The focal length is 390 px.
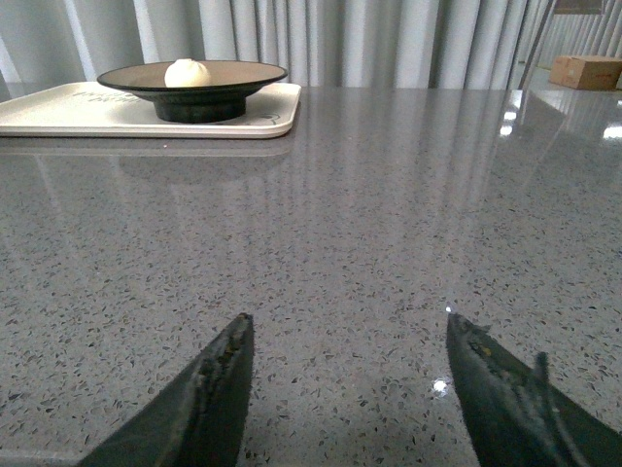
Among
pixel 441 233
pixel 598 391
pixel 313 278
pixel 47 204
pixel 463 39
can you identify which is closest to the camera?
pixel 598 391

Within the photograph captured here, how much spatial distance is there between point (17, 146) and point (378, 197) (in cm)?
36.0

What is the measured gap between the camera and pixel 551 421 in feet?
0.210

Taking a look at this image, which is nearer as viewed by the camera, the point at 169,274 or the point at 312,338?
the point at 312,338

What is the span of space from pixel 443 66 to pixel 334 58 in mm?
192

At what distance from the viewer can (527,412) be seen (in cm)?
6.8

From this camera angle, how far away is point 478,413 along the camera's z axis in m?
0.083

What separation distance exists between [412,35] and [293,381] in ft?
2.194

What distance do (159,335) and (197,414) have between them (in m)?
0.106

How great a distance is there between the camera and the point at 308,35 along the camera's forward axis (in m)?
0.645

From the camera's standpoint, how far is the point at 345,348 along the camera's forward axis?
154 mm

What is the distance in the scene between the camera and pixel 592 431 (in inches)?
2.46

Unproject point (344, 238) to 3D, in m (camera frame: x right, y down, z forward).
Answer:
(0.020, 0.000, 0.230)

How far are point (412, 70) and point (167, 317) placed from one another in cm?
64.7

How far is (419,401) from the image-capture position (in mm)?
134

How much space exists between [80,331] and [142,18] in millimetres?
653

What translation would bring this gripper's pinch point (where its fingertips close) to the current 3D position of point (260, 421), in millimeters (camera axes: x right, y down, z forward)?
(-24, 38, 26)

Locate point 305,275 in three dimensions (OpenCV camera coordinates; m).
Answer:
(-0.003, 0.019, 0.197)

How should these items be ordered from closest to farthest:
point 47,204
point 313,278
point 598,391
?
point 598,391, point 313,278, point 47,204

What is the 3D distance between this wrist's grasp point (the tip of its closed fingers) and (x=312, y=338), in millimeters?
62

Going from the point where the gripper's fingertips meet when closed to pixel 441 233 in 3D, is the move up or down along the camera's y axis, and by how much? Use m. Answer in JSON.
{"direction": "up", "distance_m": 0.025}

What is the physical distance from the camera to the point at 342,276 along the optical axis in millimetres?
196

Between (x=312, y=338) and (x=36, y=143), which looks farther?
(x=36, y=143)

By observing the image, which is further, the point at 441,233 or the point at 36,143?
the point at 36,143

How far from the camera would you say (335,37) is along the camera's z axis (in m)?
0.669

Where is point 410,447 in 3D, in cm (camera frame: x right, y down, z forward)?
(3.1, 6.5, 12.0)

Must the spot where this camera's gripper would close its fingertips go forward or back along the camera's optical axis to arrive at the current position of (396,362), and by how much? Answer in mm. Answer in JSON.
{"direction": "forward", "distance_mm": 48}
